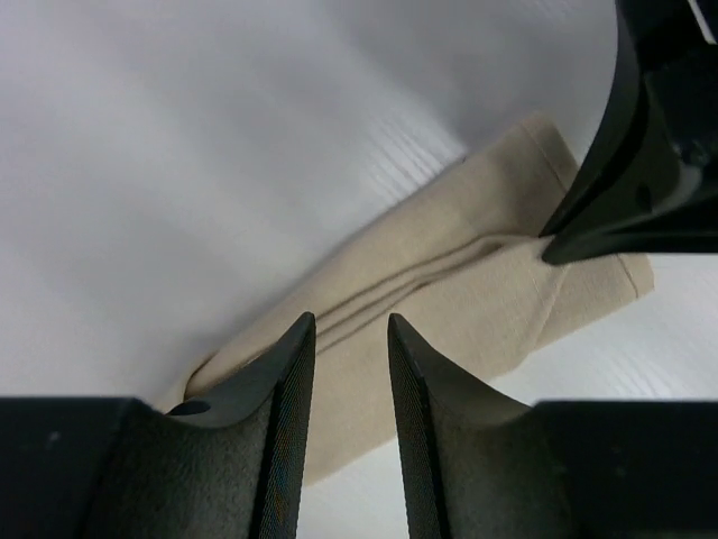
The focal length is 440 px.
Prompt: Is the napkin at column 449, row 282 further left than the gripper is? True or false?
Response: false

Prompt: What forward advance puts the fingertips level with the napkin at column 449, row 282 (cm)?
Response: 5.0

